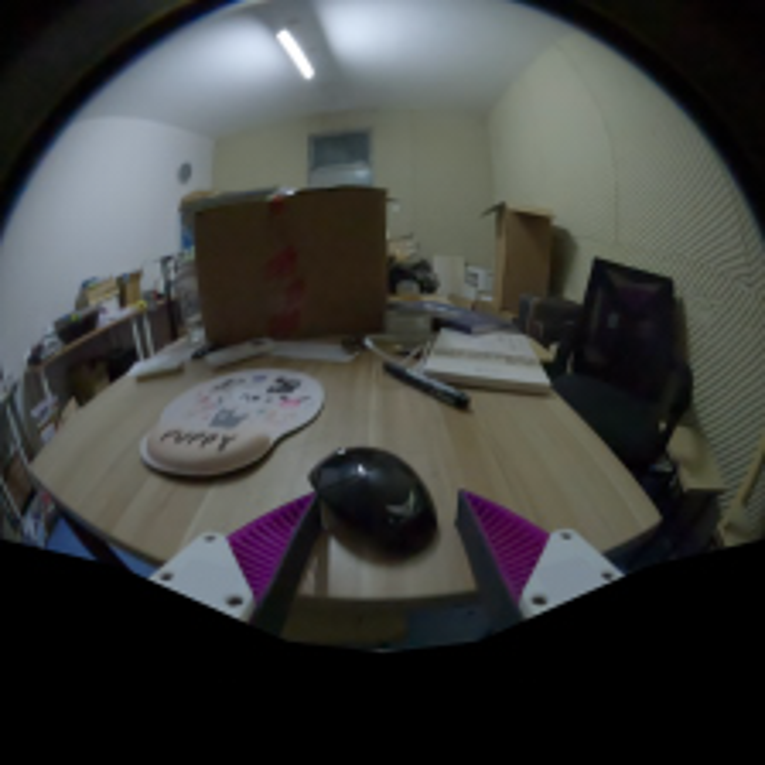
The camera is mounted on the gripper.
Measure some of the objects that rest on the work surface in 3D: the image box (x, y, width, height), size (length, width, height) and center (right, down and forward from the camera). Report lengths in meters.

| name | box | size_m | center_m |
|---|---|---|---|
| black computer mouse | [307, 447, 130, 106] | [0.083, 0.055, 0.037] | [-0.005, 0.078, 0.189] |

